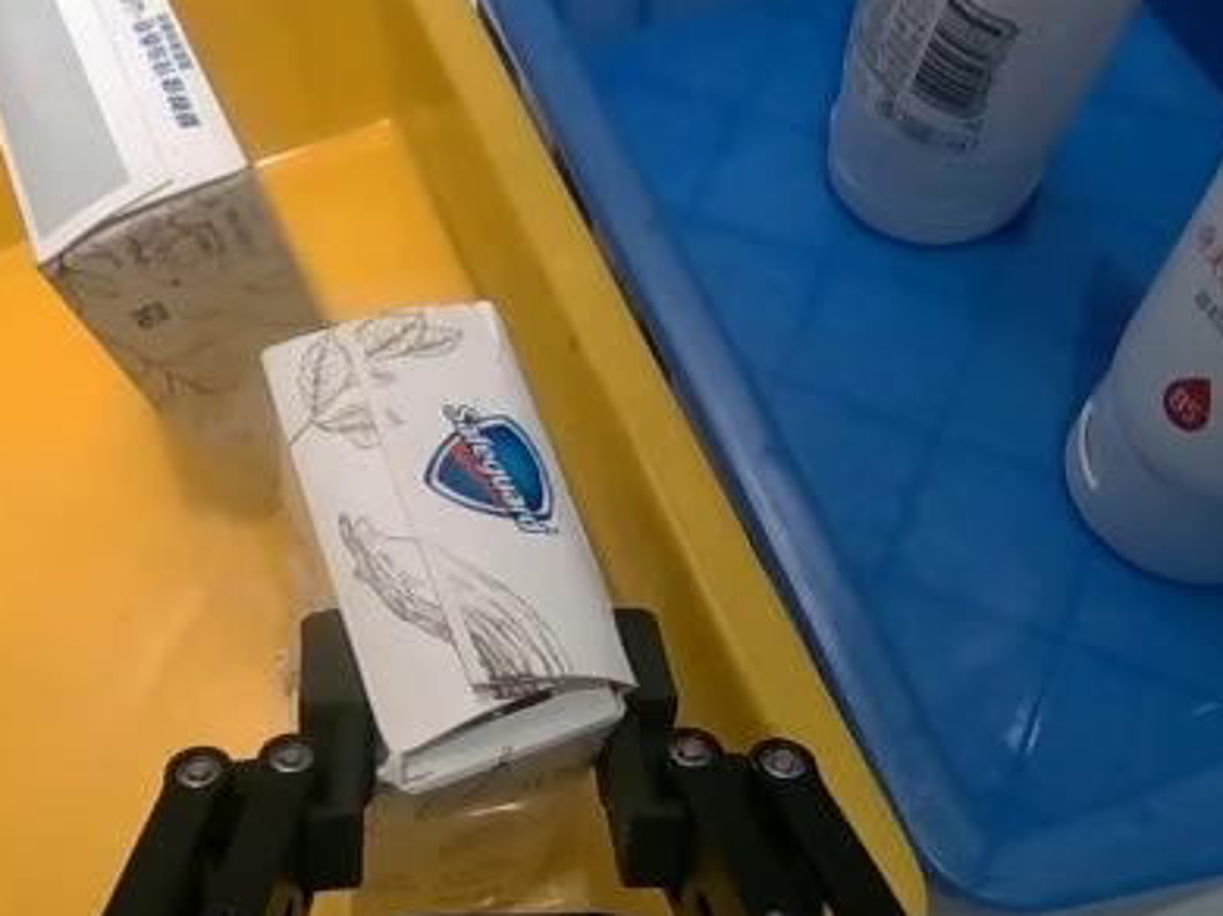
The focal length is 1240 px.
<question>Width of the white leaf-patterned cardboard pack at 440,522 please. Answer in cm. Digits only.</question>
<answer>3.3</answer>
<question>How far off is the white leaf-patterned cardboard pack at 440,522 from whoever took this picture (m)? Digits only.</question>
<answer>0.154</answer>
